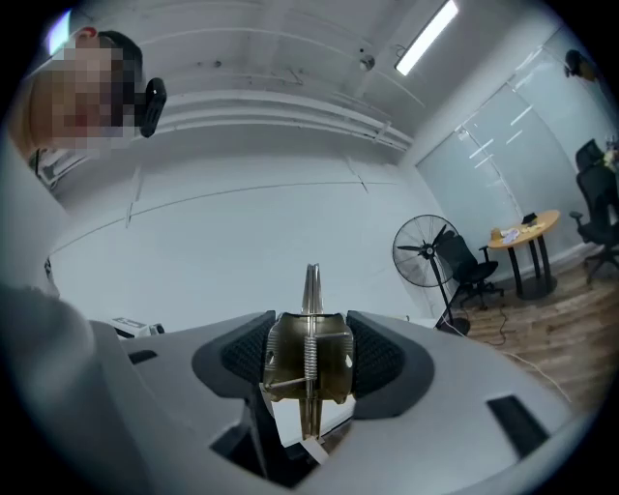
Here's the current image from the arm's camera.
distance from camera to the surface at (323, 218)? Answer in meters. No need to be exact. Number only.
1.4
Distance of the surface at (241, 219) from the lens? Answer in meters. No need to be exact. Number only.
1.1
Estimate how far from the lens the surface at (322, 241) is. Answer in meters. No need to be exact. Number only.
1.3
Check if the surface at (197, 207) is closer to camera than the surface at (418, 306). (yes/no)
Yes.
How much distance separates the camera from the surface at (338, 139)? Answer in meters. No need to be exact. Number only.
2.1
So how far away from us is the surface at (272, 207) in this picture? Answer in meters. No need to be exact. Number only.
1.2
